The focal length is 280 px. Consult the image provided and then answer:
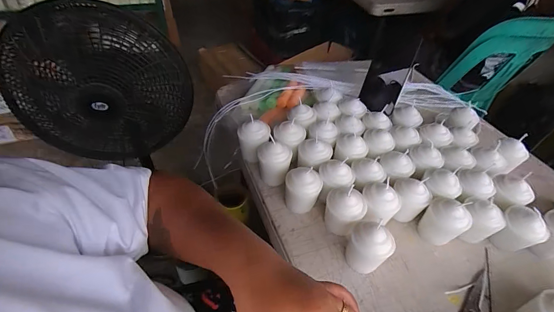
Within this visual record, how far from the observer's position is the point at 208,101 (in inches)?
77.62

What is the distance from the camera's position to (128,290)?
0.778 feet

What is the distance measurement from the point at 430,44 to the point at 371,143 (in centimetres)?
104.7

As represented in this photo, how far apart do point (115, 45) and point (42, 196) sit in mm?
597

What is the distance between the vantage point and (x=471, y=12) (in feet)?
3.639

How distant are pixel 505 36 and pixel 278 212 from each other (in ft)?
3.836

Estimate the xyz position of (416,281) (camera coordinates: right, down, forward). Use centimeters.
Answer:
(19.7, 17.7, 40.2)

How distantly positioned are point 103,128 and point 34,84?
17.3 centimetres

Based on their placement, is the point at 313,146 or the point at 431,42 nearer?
the point at 313,146

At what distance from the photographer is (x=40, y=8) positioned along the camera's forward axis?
61.2 cm

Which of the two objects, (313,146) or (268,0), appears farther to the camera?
(268,0)

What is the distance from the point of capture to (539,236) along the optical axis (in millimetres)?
409

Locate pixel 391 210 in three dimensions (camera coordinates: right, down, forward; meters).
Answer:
(0.167, 0.079, 0.417)

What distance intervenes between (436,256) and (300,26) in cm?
153.5

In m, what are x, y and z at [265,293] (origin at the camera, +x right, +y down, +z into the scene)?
(-0.009, 0.105, 0.216)

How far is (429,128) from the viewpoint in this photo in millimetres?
542

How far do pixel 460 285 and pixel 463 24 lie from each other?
3.750 feet

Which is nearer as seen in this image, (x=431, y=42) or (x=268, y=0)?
(x=431, y=42)

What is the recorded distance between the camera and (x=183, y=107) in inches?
31.90

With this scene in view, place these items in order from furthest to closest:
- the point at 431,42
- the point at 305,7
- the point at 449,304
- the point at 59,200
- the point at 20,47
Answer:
the point at 305,7 > the point at 431,42 > the point at 20,47 > the point at 449,304 > the point at 59,200

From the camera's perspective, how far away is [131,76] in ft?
2.289

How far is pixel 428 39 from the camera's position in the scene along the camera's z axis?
1.296 meters

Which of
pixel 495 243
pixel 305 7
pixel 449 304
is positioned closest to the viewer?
pixel 449 304
